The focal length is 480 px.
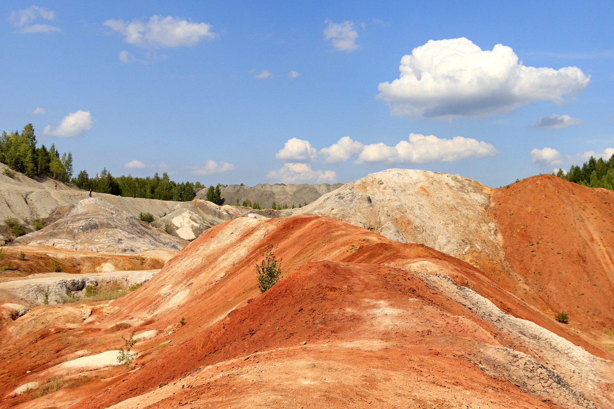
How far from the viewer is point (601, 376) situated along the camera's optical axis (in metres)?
15.1

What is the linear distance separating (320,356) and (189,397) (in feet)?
10.8

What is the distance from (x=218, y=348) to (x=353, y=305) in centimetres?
411

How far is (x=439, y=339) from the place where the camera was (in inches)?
497

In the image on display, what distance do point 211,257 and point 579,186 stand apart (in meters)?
35.3

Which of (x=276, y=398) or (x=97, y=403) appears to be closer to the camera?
(x=276, y=398)

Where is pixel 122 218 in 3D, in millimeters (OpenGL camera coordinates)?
(-26403, -2209, -75280)

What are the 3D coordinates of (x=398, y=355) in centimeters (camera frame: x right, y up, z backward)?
(225, -367, -1148)

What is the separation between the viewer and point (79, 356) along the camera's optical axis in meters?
22.2

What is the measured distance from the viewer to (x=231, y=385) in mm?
9424

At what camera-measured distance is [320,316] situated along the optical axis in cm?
1436

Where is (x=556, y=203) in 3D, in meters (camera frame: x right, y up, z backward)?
(23.07, 0.07, -41.86)

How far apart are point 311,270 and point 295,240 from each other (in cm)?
1324

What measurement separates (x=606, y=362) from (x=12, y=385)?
22.3 m

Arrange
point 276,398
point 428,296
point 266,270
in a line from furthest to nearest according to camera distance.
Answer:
point 266,270
point 428,296
point 276,398

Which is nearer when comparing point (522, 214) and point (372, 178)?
point (522, 214)

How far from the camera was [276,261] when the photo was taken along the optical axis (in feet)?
90.7

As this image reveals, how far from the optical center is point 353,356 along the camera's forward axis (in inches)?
444

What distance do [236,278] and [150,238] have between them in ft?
163

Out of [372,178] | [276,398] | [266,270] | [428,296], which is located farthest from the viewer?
[372,178]

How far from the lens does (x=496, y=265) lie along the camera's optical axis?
38.2 meters

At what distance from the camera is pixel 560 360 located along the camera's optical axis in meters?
15.6

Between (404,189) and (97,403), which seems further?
(404,189)
